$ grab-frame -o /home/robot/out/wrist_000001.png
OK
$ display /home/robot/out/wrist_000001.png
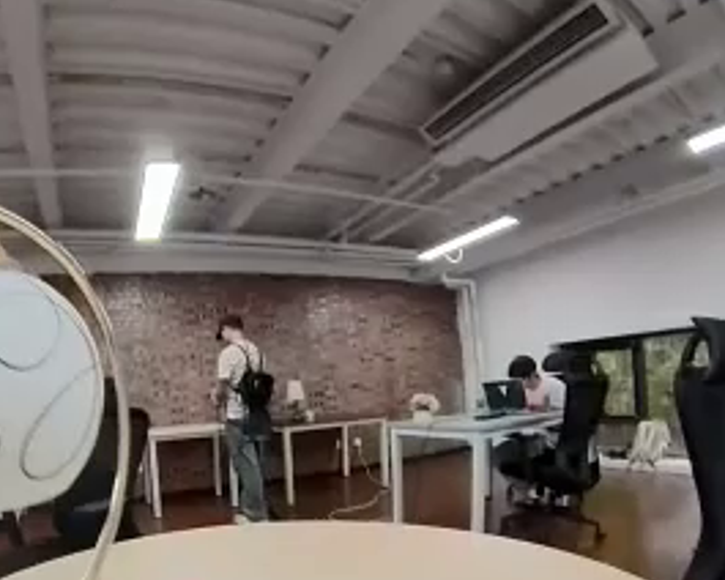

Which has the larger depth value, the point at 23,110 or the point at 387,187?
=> the point at 387,187
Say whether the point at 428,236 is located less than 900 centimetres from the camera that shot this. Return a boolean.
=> true
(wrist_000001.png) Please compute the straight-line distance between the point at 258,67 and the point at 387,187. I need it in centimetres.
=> 212 centimetres
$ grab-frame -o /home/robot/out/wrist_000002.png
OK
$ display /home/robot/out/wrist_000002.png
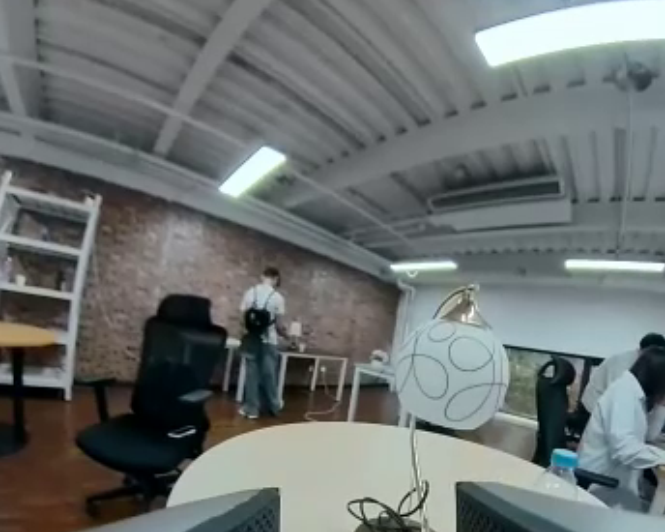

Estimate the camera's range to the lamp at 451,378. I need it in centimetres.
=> 26 centimetres
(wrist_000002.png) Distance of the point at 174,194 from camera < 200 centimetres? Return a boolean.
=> false
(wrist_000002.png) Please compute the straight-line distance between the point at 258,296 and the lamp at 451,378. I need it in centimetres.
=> 330 centimetres
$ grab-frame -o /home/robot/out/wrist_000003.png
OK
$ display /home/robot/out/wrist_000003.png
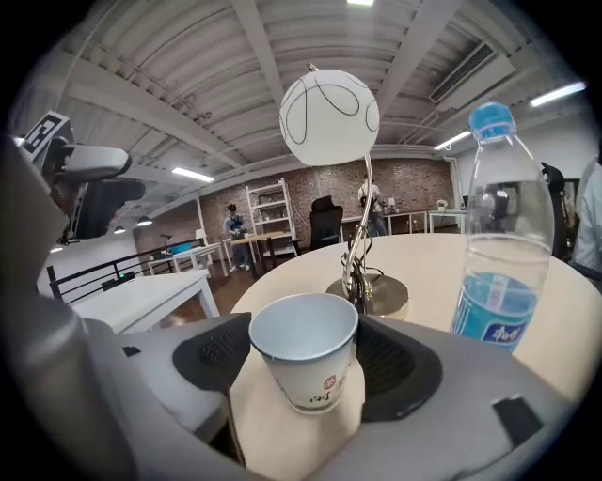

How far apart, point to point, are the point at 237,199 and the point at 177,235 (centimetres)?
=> 312 centimetres
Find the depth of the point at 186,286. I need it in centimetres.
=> 51 centimetres
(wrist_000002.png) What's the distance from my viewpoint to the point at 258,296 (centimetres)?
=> 340 centimetres
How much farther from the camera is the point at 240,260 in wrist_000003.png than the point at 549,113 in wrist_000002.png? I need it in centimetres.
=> 164 centimetres
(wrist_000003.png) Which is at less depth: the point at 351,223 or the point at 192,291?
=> the point at 192,291
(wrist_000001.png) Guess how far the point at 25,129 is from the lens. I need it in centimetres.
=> 194 centimetres
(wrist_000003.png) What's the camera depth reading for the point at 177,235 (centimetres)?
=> 460 centimetres
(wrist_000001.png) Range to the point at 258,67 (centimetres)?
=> 260 centimetres
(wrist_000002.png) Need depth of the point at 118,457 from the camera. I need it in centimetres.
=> 94 centimetres
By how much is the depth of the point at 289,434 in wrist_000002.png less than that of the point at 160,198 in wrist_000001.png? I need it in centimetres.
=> 183 centimetres
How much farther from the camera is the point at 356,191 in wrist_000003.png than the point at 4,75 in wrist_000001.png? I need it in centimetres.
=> 215 centimetres
